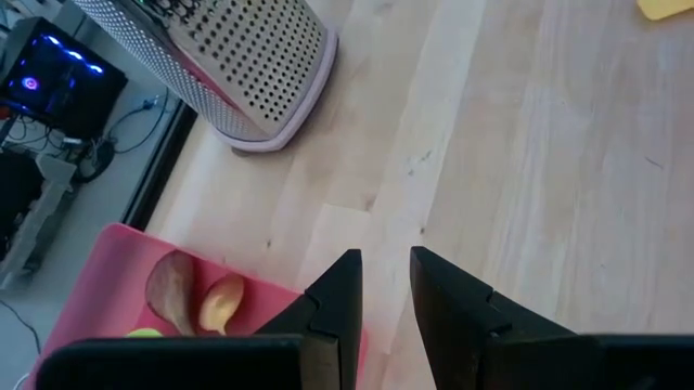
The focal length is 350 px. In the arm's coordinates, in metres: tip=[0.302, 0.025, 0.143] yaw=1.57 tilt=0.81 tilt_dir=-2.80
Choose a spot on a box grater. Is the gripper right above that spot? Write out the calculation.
Box grater: at (240, 53)
Spot straight below the gripper: (440, 309)
Error right in the picture ≈ -0.123 m
Error up in the picture ≈ 0.185 m
Picture right, in the arm's axes = (cos(yaw), sin(yaw)) = (cos(1.57), sin(1.57)) = (0.001, 1.000)
Picture up, in the arm's axes = (-sin(yaw), cos(yaw)) = (-1.000, 0.001)
Move = error right × picture right + error up × picture up = -0.123 × (0.001, 1.000) + 0.185 × (-1.000, 0.001) = (-0.185, -0.123) m
New position = tip + move = (0.302, 0.025) + (-0.185, -0.123) = (0.117, -0.098) m
Length of the move = √((-0.185)² + (-0.123)²) = 0.222 m
Lined up (within 0.02 m)? 0.222 ≥ 0.02, so no
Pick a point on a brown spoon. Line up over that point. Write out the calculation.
Brown spoon: at (169, 282)
Spot straight below the gripper: (440, 309)
Error right in the picture ≈ -0.244 m
Error up in the picture ≈ 0.031 m
Picture right, in the arm's axes = (cos(yaw), sin(yaw)) = (cos(1.57), sin(1.57)) = (0.001, 1.000)
Picture up, in the arm's axes = (-sin(yaw), cos(yaw)) = (-1.000, 0.001)
Move = error right × picture right + error up × picture up = -0.244 × (0.001, 1.000) + 0.031 × (-1.000, 0.001) = (-0.031, -0.244) m
New position = tip + move = (0.302, 0.025) + (-0.031, -0.244) = (0.271, -0.219) m
Length of the move = √((-0.031)² + (-0.244)²) = 0.246 m
Lined up already (within 0.02 m)? 0.246 ≥ 0.02, so no
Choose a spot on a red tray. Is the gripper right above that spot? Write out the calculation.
Red tray: at (106, 310)
Spot straight below the gripper: (440, 309)
Error right in the picture ≈ -0.326 m
Error up in the picture ≈ 0.008 m
Picture right, in the arm's axes = (cos(yaw), sin(yaw)) = (cos(1.57), sin(1.57)) = (0.001, 1.000)
Picture up, in the arm's axes = (-sin(yaw), cos(yaw)) = (-1.000, 0.001)
Move = error right × picture right + error up × picture up = -0.326 × (0.001, 1.000) + 0.008 × (-1.000, 0.001) = (-0.008, -0.326) m
New position = tip + move = (0.302, 0.025) + (-0.008, -0.326) = (0.294, -0.301) m
Length of the move = √((-0.008)² + (-0.326)²) = 0.326 m
Lined up (within 0.02 m)? 0.326 ≥ 0.02, so no
